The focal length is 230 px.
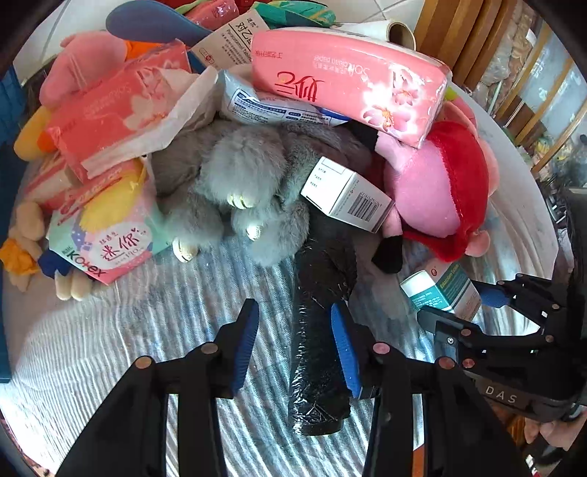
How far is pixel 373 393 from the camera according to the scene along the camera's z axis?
0.06 meters

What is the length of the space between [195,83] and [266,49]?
71mm

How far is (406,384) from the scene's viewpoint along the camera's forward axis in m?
0.06

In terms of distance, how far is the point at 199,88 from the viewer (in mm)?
159

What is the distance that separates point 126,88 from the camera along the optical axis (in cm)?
13.0

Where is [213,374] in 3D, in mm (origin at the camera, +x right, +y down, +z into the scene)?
(-28, 48, 67)

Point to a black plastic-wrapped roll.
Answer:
(323, 293)

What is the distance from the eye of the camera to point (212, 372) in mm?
67

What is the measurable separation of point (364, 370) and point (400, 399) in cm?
2.0

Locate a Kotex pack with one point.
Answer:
[109, 239]

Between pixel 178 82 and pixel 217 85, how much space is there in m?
0.04

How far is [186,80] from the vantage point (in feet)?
0.51

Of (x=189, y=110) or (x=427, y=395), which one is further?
(x=189, y=110)

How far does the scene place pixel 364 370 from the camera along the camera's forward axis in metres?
0.07

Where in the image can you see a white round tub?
(517, 205)

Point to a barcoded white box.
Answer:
(348, 198)

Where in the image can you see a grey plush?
[242, 176]

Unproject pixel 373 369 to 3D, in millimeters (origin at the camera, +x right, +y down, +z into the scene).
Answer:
(31, 48, 71)

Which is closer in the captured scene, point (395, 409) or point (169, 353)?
point (395, 409)

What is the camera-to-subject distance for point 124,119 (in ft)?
0.48

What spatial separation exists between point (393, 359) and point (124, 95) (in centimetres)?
27.1
